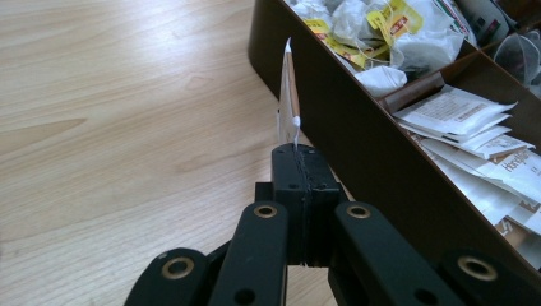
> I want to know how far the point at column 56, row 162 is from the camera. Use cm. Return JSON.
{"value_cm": 14.7}
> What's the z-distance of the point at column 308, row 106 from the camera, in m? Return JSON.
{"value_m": 0.173}
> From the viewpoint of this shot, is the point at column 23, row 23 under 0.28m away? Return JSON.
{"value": true}
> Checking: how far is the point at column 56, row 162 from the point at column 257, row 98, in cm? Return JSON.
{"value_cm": 12.5}
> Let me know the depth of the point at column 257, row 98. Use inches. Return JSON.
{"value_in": 7.7}
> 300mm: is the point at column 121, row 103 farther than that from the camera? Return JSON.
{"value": false}
